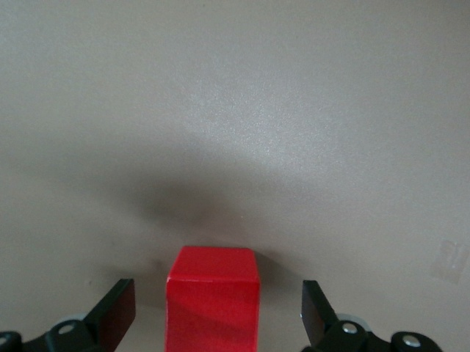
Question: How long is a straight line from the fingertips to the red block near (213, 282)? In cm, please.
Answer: 2.0

